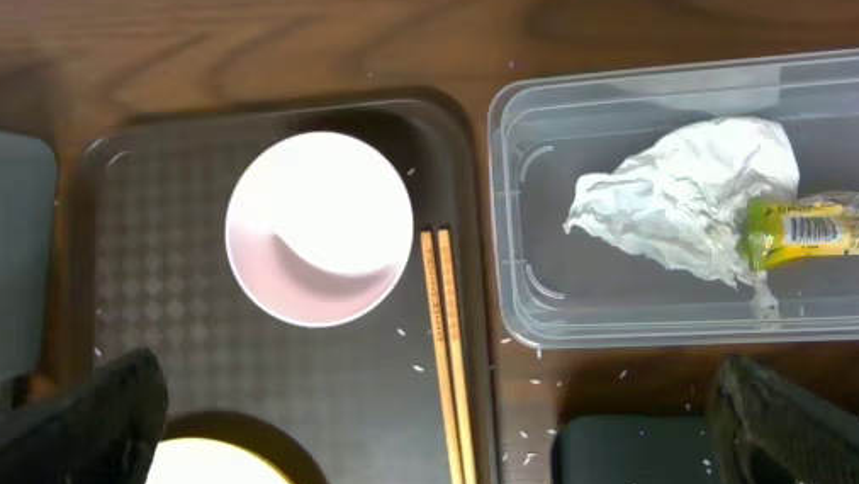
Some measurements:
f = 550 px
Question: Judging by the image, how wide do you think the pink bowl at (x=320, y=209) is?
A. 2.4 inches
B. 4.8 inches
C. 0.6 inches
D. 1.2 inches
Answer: B

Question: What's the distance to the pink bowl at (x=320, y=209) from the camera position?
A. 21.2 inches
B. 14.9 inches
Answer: B

